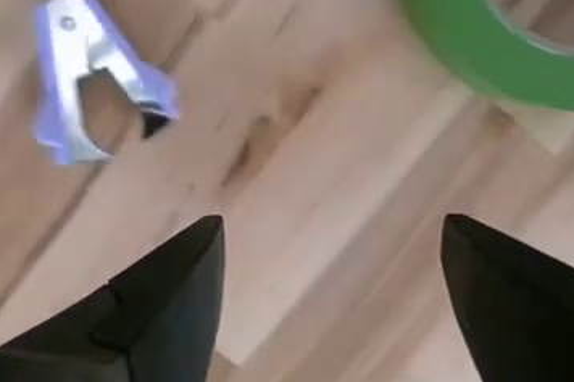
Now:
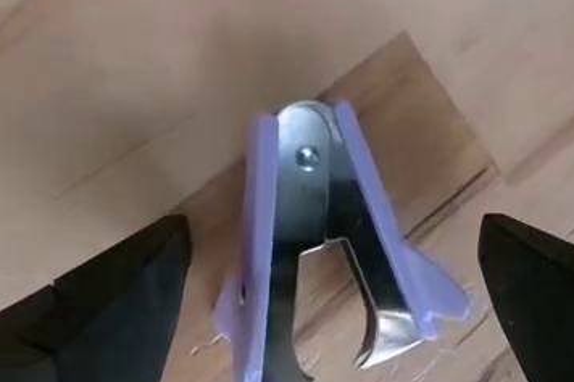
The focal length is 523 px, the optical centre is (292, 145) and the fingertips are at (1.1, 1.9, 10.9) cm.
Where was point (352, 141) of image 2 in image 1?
[93, 9]
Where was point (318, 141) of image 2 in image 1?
[72, 13]
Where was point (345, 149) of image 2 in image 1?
[90, 14]
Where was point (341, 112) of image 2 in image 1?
out of view
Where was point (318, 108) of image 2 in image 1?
out of view
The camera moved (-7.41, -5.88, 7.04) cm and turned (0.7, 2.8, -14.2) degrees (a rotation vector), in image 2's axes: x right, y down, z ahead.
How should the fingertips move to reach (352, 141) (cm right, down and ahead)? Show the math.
In image 1: (93, 9)
Lens distortion: small
With the camera's turn undone = (93, 9) rotated by (-0.7, -2.8, 14.2) degrees = (104, -35)
Parallax in x = 104 - 352 = -248 px
Pixels from centre = 104 - 292 = -188 px
Depth = (focal length * move right - pixels from centre * move ahead) / parallax = (523 * (-7.41) - (-188) * 7.04) / (-248) = (-3875.43 - (-1323.52)) / (-248) = -2551.91 / (-248) = 10.3 cm
Right of the camera = (x - centre x) * depth / focal length = (352 - 292) * 10.3 / 523 = 1.2 cm
Down from the camera = (y - centre y) * depth / focal length = (141 - 145) * 10.3 / 523 = -0.1 cm
From the fingertips = (right, down, depth) - fingertips = (1.2, -0.1, 10.3) - (1.1, 1.9, 10.9) = (0.1, -2.0, -0.6) cm
Is that point where the fingertips would close? no
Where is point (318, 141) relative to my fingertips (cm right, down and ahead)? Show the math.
In image 1: (72, 13)
Lens distortion: small
With the camera's turn undone = (72, 13) rotated by (-0.7, -2.8, 14.2) degrees = (82, -37)
Parallax in x = 82 - 318 = -236 px
Pixels from centre = 82 - 292 = -210 px
Depth = (focal length * move right - pixels from centre * move ahead) / parallax = (523 * (-7.41) - (-210) * 7.04) / (-236) = (-3875.43 - (-1478.4)) / (-236) = -2397.03 / (-236) = 10.2 cm
Right of the camera = (x - centre x) * depth / focal length = (318 - 292) * 10.2 / 523 = 0.5 cm
Down from the camera = (y - centre y) * depth / focal length = (141 - 145) * 10.2 / 523 = -0.1 cm
From the fingertips = (right, down, depth) - fingertips = (0.5, -0.1, 10.2) - (1.1, 1.9, 10.9) = (-0.6, -2.0, -0.7) cm
Is that point where the fingertips would close? no
